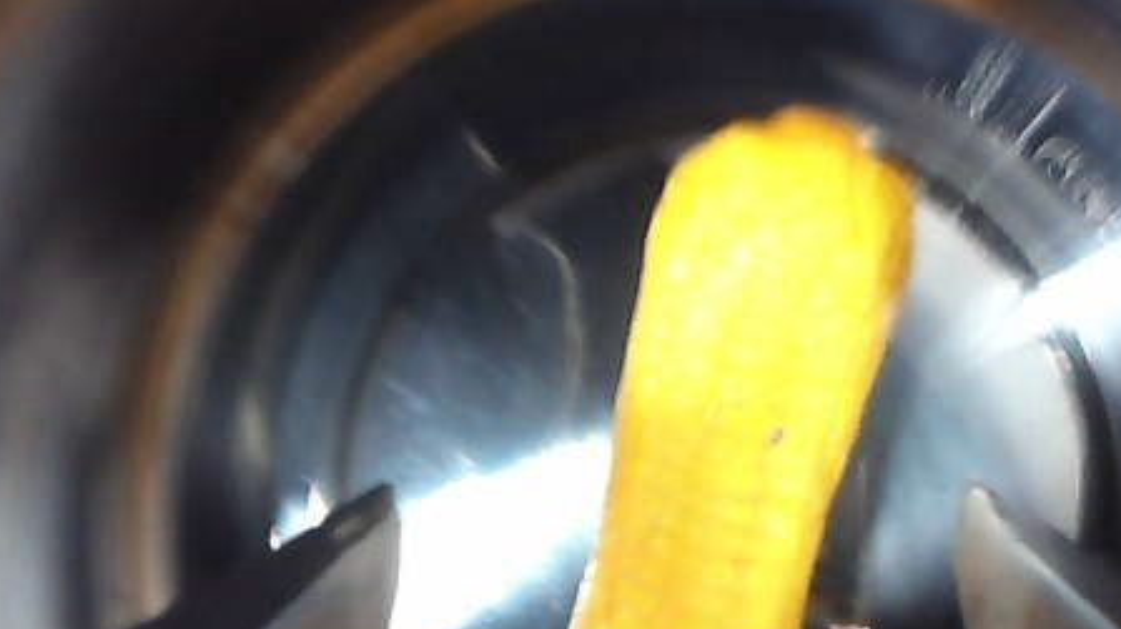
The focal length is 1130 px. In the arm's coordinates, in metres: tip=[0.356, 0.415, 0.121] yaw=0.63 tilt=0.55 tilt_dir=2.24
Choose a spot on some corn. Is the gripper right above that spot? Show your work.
Corn: at (736, 497)
Spot straight below the gripper: (682, 511)
Gap right in the picture ≈ 0.006 m
Gap up in the picture ≈ 0.002 m
Picture right, in the arm's axes = (cos(yaw), sin(yaw)) = (cos(0.63), sin(0.63)) = (0.808, 0.589)
Picture up, in the arm's axes = (-sin(yaw), cos(yaw)) = (-0.589, 0.808)
Move = gap right × picture right + gap up × picture up = 0.006 × (0.808, 0.589) + 0.002 × (-0.589, 0.808) = (0.004, 0.005) m
Goal = tip + move = (0.356, 0.415) + (0.004, 0.005) = (0.360, 0.420) m
Length of the move = √(0.004² + 0.005²) = 0.006 m
Lined up (within 0.02 m)? 0.006 < 0.02, so yes
